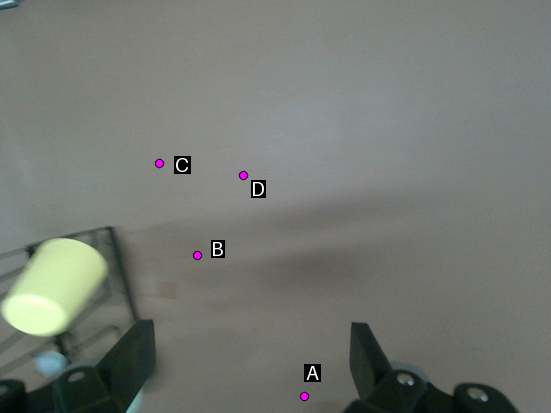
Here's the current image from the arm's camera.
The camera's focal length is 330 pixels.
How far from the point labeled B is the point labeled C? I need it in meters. 0.137
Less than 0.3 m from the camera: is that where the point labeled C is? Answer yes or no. no
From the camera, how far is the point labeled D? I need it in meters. 0.442
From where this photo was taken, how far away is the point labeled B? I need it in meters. 0.461
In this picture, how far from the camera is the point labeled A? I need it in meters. 0.468
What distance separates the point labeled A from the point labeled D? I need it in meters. 0.322
